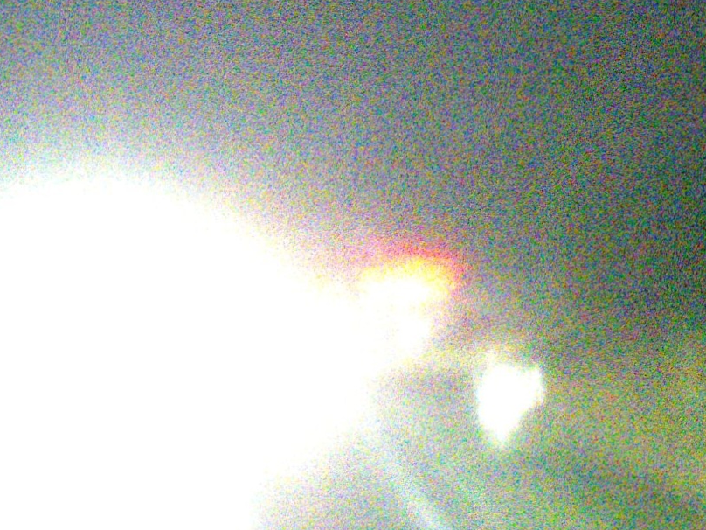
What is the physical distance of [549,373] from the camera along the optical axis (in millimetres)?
28708

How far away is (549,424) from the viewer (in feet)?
94.3

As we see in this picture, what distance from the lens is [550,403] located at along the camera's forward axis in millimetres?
28734

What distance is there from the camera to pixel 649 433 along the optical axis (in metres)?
33.4

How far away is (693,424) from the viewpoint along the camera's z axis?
105 ft

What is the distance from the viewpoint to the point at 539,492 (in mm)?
23189

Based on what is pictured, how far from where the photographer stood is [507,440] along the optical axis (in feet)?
94.0

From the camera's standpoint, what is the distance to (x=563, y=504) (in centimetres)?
2214

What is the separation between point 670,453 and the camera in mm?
30500
